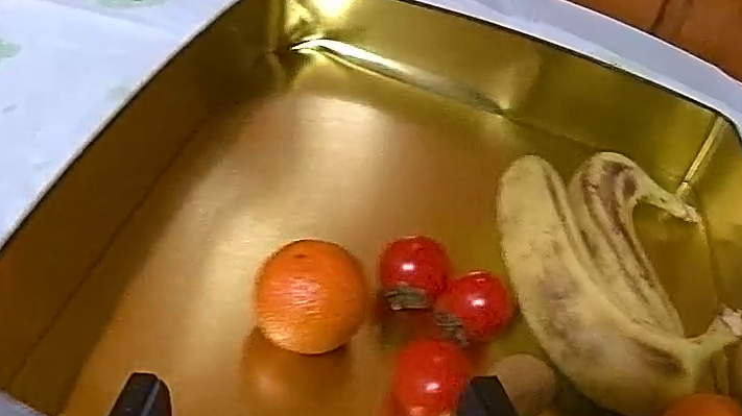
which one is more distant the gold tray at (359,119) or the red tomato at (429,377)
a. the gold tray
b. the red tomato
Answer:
a
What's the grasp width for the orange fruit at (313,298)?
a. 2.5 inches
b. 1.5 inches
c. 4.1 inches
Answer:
b
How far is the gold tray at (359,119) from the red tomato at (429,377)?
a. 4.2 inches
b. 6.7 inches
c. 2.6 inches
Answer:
b
